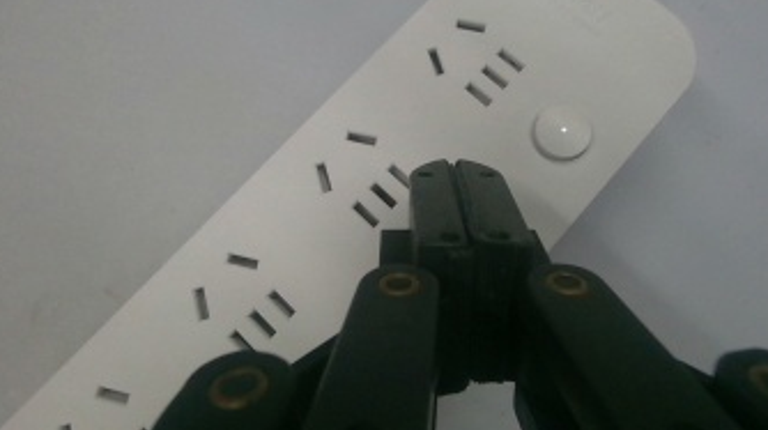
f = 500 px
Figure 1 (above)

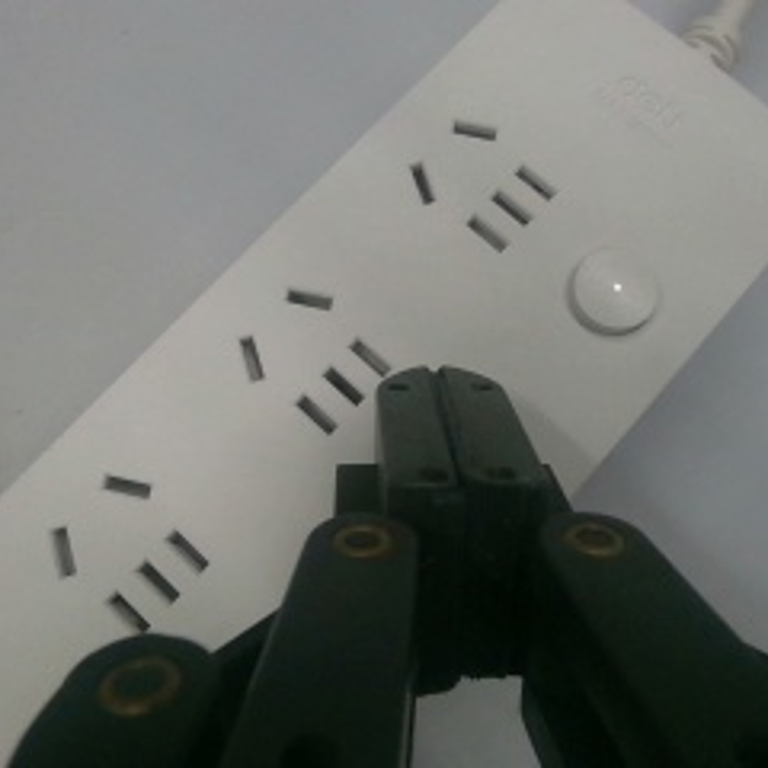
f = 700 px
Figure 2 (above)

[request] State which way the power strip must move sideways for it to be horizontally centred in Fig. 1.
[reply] left
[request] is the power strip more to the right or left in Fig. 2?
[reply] left
